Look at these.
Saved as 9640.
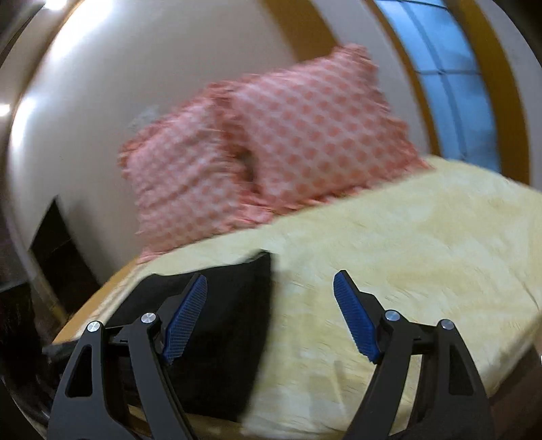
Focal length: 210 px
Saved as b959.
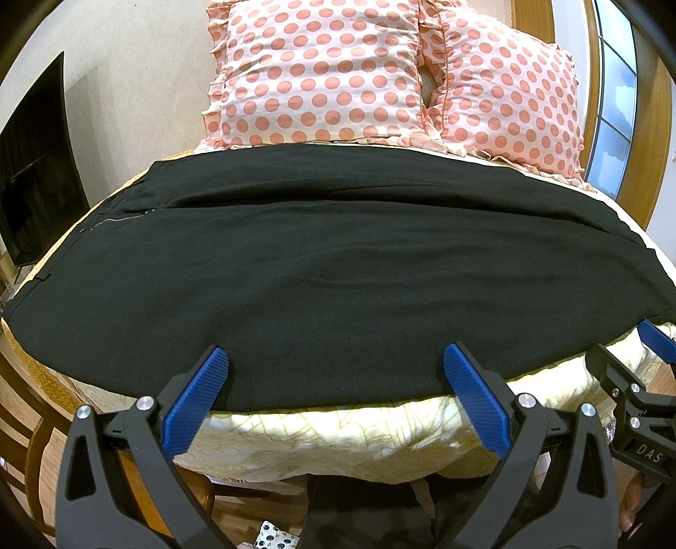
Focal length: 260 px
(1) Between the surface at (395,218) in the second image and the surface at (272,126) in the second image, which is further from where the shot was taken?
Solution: the surface at (272,126) in the second image
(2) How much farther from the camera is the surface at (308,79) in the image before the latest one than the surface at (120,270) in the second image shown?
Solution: 26.3 centimeters
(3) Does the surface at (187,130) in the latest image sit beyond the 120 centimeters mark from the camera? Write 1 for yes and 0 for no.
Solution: 0
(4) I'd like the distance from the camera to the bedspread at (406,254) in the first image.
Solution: ~21.4 centimeters
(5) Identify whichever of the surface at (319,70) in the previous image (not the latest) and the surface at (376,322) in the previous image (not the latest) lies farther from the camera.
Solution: the surface at (319,70) in the previous image (not the latest)
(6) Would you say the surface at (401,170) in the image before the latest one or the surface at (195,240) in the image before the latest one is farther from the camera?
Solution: the surface at (195,240) in the image before the latest one
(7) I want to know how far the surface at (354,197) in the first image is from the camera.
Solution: ~41.9 centimeters
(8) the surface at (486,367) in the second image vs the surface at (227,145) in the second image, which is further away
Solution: the surface at (227,145) in the second image
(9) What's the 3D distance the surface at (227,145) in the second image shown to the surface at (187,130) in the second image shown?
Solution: ~22.4 centimeters
